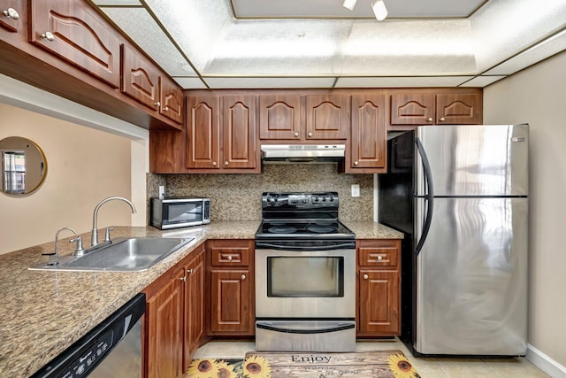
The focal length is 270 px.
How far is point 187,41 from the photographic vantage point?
67.1 inches

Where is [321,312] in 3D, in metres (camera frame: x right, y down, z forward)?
(0.29, 0.95, 2.09)

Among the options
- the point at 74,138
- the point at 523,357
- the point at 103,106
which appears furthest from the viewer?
the point at 74,138

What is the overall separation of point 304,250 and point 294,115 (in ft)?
3.90

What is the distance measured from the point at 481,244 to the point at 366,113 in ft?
4.44

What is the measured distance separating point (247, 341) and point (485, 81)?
2913mm

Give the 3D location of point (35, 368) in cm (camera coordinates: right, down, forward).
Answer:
(-59, 43, 65)

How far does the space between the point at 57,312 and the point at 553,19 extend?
8.80 feet

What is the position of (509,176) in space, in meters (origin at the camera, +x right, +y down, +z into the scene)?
(1.58, -0.09, 1.90)

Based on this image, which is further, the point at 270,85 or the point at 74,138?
the point at 74,138

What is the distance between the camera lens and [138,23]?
1.45 m

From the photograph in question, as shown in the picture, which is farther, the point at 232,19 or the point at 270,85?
the point at 270,85

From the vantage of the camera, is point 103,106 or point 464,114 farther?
point 464,114

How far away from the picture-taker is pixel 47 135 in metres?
3.27

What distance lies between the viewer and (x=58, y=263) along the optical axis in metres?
1.36

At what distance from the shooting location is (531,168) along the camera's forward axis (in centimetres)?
200

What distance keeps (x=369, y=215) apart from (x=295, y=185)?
0.81 meters

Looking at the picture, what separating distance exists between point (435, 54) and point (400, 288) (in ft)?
5.87

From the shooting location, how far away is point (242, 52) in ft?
6.54

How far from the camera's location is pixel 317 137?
2.45 m

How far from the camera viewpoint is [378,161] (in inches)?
96.7

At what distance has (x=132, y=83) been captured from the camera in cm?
161

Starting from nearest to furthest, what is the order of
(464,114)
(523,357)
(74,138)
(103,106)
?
(103,106) → (523,357) → (464,114) → (74,138)
